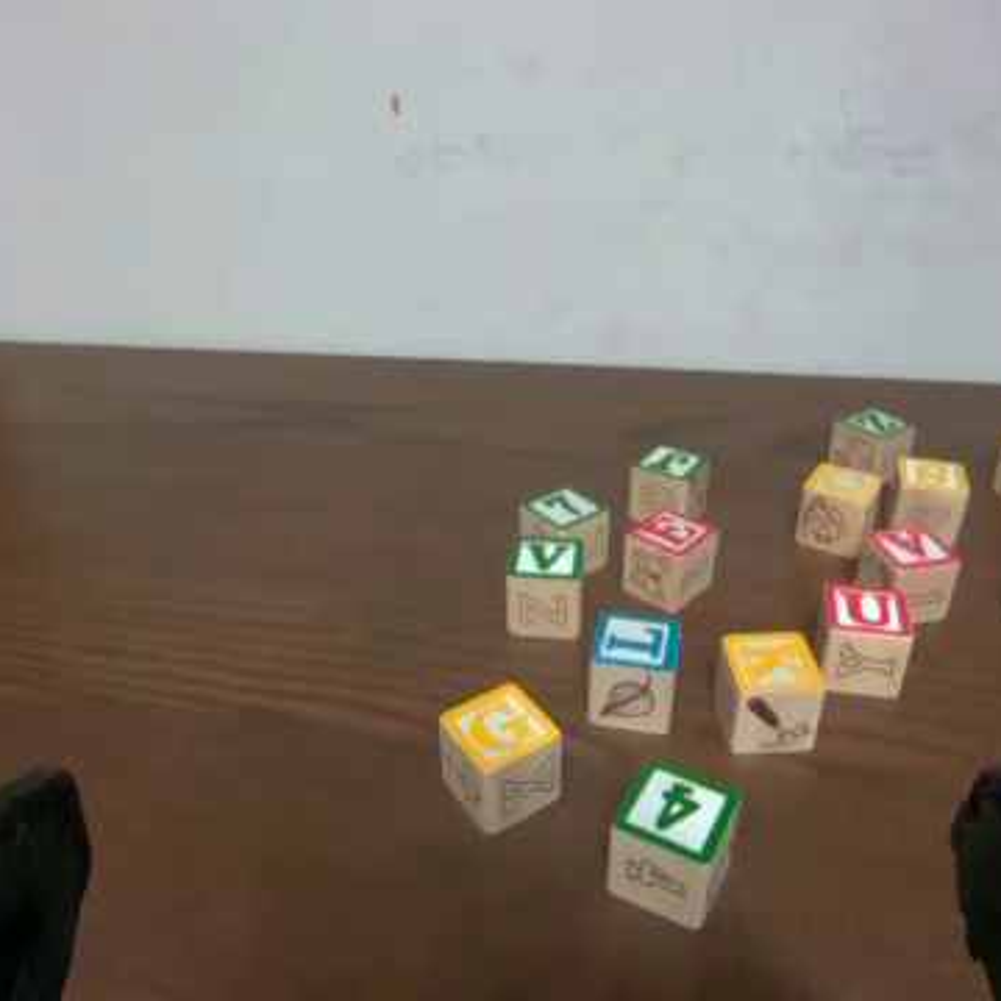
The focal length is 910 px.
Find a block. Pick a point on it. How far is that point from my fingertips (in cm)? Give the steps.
Where the fingertips would meet: at (503, 821), depth ≈ 9.5 cm
Block: at (668, 857), depth ≈ 25.2 cm
Ahead = object depth - fingertip depth = 25.2 - 9.5 = 15.7 cm
Right of the fingertips ≈ 4.4 cm
Down from the fingertips ≈ 6.6 cm
Total distance = √(ahead² + right² + down²) = √(15.7² + 4.4² + 6.6²) = 17.6 cm
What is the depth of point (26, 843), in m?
0.084
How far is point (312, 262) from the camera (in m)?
0.619
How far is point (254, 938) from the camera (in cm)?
26.2
